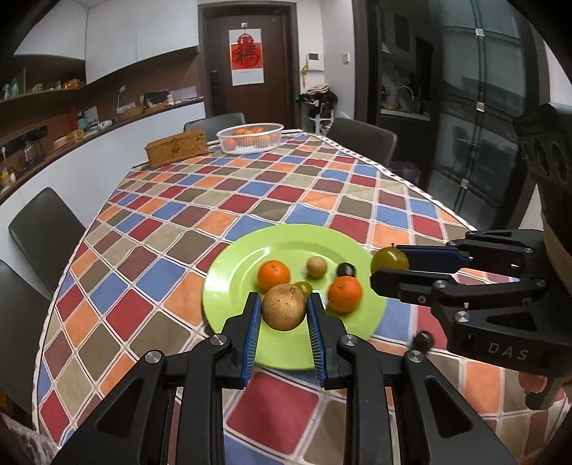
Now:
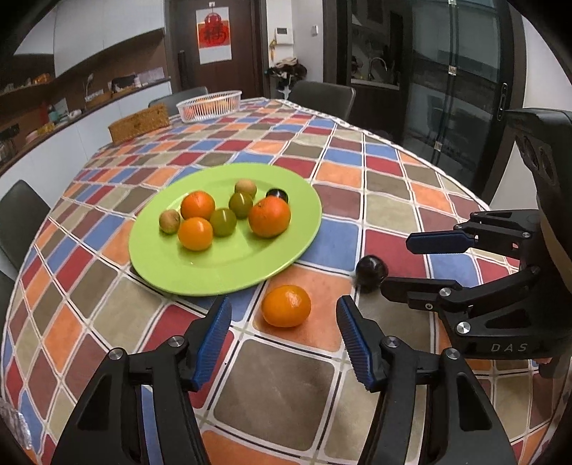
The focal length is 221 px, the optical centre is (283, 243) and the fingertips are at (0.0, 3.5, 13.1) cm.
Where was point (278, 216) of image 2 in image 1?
[355, 295]
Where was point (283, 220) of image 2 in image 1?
[358, 298]
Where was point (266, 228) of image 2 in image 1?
[344, 306]
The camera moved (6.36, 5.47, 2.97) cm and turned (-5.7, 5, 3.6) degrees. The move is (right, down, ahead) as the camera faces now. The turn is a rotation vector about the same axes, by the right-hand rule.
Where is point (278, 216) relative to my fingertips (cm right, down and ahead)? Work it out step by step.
Same point in image 1: (355, 295)
Lens distortion: too large to triangulate
Depth ≈ 20.0 cm
Right of the camera = (x - centre x) * depth / focal length = (278 - 283) * 20.0 / 221 = -0.5 cm
Down from the camera = (y - centre y) * depth / focal length = (216 - 243) * 20.0 / 221 = -2.4 cm
Offset = (right, down, depth) - fingertips = (-0.5, -2.4, 20.0) - (0.0, 3.5, 13.1) = (-0.5, -5.9, 6.9) cm
If I closed now, would that point be between the fingertips? no
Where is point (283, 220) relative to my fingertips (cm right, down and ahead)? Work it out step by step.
Same point in image 1: (358, 298)
Lens distortion: too large to triangulate
Depth ≈ 20.4 cm
Right of the camera = (x - centre x) * depth / focal length = (283 - 283) * 20.4 / 221 = 0.0 cm
Down from the camera = (y - centre y) * depth / focal length = (220 - 243) * 20.4 / 221 = -2.1 cm
Offset = (right, down, depth) - fingertips = (0.0, -2.1, 20.4) - (0.0, 3.5, 13.1) = (0.0, -5.6, 7.3) cm
If I closed now, would that point be between the fingertips? no
